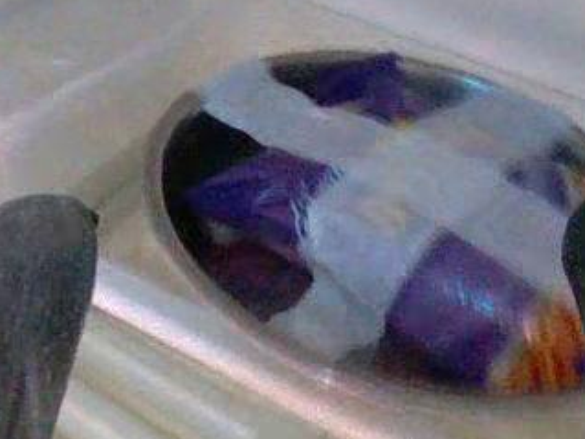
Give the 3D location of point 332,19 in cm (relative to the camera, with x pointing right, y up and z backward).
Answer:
(2.1, 10.6, -38.5)

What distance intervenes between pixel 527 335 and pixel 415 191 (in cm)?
4.9

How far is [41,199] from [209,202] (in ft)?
0.376

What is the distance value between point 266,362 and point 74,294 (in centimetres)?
10.7

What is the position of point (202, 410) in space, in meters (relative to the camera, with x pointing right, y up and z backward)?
(-0.044, -0.091, -0.360)

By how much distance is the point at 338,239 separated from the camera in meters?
0.193

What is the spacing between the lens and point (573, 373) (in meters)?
0.171

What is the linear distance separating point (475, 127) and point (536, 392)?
0.092m

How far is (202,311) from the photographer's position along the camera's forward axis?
0.202 metres

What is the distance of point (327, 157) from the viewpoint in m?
0.213

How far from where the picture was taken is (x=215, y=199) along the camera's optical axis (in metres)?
0.205

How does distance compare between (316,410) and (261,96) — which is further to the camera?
(261,96)

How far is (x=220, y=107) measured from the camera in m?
0.229

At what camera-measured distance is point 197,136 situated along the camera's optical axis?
0.740 ft

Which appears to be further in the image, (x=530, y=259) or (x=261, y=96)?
(x=261, y=96)

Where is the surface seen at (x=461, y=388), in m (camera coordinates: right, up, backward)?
(0.039, -0.039, -0.175)

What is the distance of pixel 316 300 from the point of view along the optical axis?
0.613 feet

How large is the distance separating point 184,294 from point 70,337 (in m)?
0.121

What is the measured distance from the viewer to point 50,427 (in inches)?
3.34

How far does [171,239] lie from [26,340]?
115 millimetres

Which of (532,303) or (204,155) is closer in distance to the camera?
(532,303)
